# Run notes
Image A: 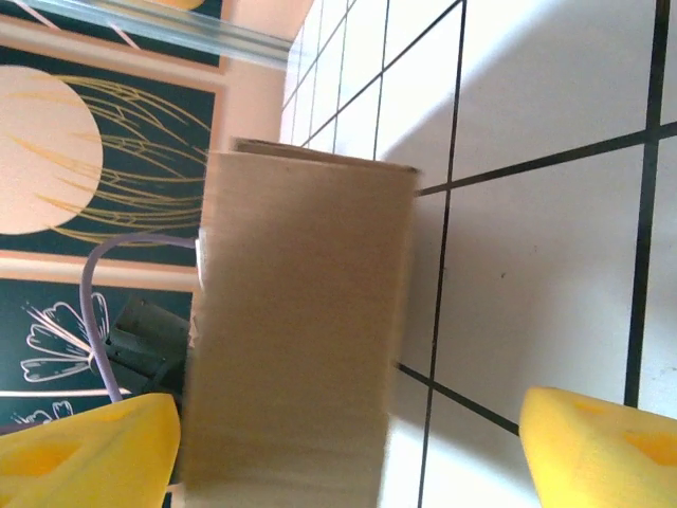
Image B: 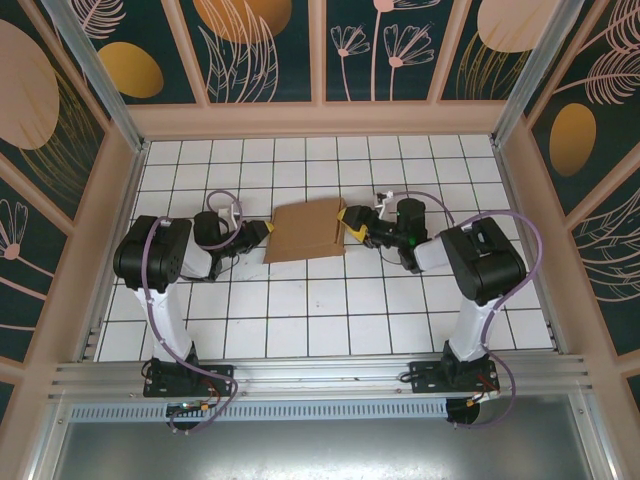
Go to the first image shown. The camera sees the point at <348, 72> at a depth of 0.383 m.
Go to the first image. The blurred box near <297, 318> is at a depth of 0.101 m.
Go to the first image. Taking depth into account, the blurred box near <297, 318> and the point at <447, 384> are 0.123 m apart.
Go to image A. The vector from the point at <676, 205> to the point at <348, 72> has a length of 0.325 m.
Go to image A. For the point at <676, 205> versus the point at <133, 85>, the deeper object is the point at <133, 85>.
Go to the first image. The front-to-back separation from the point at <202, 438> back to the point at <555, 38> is 0.053 m.
